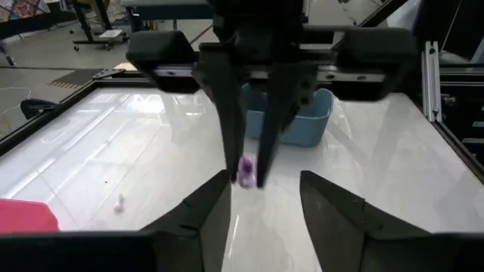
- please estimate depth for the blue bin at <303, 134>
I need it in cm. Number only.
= 36.5
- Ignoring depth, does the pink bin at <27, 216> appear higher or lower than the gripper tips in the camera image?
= Lower.
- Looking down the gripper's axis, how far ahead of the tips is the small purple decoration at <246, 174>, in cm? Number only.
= 4.6
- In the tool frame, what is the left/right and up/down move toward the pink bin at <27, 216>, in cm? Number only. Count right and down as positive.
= [-22.6, +10.0]
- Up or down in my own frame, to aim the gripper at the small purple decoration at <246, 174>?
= down
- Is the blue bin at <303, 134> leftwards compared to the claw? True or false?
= False.
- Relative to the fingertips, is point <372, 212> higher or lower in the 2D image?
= Lower.
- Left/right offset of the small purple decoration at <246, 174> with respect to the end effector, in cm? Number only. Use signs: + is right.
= -0.9
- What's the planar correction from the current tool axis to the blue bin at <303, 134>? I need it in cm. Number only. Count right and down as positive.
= [+7.7, +6.5]
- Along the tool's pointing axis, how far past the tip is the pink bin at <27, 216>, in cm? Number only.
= 10.2
